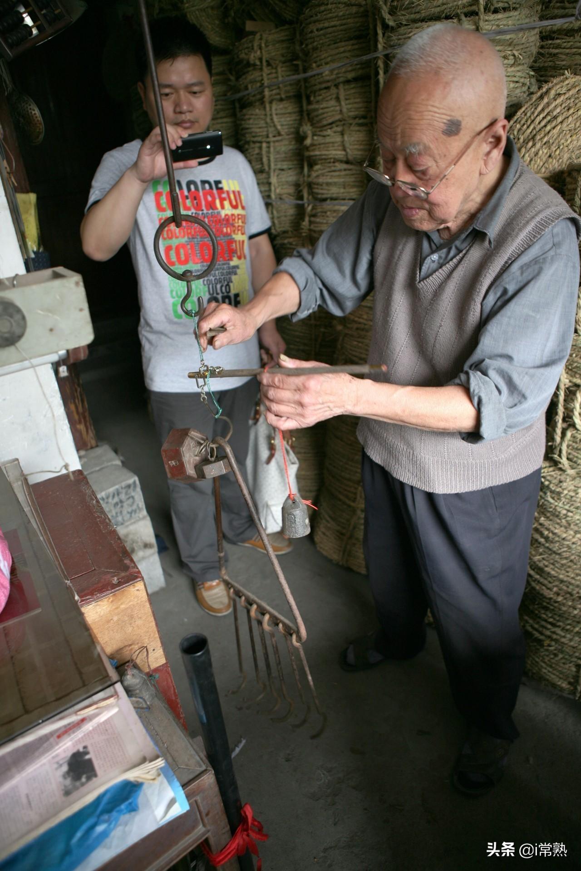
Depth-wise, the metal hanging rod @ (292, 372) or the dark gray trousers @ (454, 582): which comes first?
metal hanging rod
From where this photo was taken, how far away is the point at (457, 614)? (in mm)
1581
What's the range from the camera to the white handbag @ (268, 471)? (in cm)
229.5
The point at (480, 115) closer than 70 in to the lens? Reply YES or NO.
YES.
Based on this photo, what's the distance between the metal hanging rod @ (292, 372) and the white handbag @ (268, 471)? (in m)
1.103
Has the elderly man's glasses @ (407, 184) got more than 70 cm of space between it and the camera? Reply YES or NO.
YES.
